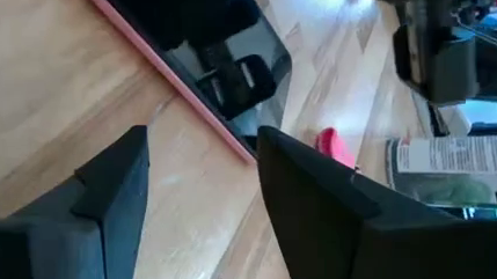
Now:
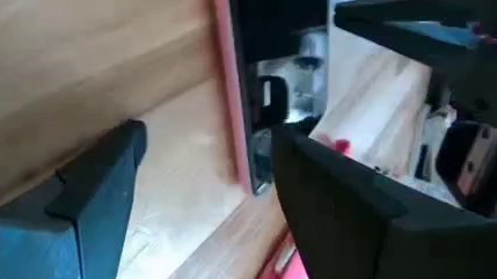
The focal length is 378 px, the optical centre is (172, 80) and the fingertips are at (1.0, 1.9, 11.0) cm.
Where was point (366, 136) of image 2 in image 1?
[356, 117]
